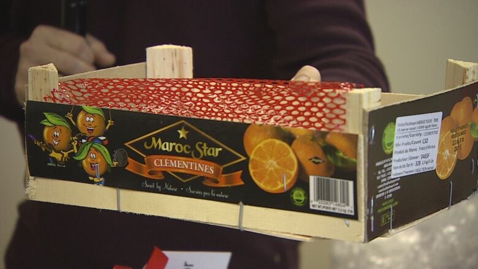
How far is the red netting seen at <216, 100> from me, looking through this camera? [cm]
85.3 cm

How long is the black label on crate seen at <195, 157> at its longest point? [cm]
26.6 cm

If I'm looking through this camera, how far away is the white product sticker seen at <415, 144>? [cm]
78.6 cm

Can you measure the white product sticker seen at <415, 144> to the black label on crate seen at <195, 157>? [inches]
6.9 in

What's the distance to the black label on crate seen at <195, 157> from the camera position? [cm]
80.4 cm

